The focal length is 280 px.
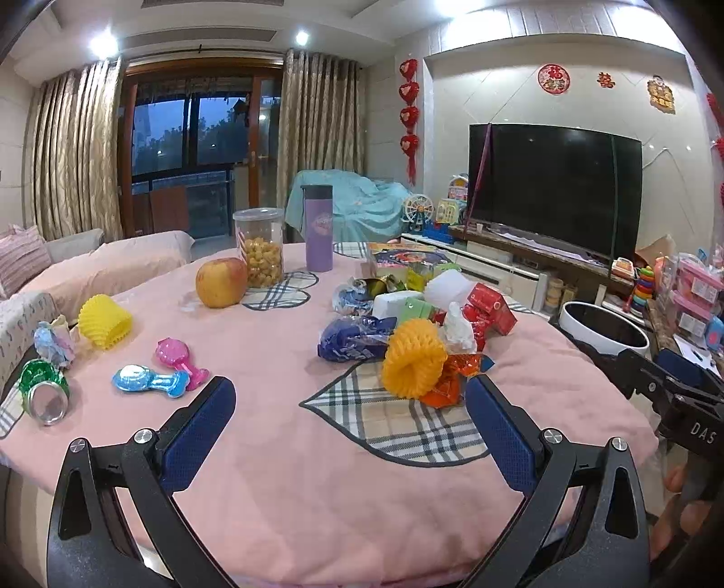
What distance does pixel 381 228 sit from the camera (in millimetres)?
2062

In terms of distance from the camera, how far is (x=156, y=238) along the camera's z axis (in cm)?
158.1

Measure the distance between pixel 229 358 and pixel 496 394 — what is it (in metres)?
0.295

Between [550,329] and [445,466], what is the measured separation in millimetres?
332

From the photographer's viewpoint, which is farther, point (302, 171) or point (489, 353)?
point (302, 171)

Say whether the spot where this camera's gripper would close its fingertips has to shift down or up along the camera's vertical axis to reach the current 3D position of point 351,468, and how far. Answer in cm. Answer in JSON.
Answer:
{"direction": "down", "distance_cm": 9.3}

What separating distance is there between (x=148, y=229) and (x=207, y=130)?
1554 mm

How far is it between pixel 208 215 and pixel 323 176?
2.039 meters

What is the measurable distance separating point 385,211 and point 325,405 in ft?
6.628

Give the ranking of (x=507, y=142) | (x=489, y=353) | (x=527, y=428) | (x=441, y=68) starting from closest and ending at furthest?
(x=527, y=428)
(x=489, y=353)
(x=507, y=142)
(x=441, y=68)

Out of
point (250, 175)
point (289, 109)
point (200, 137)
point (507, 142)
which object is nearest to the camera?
point (507, 142)

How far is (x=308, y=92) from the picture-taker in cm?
221.4

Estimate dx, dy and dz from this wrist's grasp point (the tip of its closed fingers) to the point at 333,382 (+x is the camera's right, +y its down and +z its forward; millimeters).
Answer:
(-15, 53, 149)

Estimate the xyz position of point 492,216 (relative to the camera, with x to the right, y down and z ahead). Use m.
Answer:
(0.938, -0.524, 1.585)

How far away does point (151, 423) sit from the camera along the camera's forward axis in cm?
19.1

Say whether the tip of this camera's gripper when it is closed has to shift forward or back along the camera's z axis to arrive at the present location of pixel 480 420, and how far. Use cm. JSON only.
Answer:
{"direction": "back", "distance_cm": 4.3}

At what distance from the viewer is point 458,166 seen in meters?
1.909

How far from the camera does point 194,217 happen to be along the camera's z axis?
132.08 inches

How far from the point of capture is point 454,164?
6.348 feet

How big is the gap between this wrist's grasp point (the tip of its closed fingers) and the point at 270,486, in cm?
11.8

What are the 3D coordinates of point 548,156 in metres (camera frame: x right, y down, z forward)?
(1.146, -0.811, 1.140)

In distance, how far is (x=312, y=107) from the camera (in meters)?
2.307

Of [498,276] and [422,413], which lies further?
[498,276]

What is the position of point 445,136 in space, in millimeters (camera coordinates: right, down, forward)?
(805, -1336, 1935)

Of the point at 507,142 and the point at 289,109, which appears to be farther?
the point at 289,109

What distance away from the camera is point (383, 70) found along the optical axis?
86.86 inches

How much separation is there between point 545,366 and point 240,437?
1.187 ft
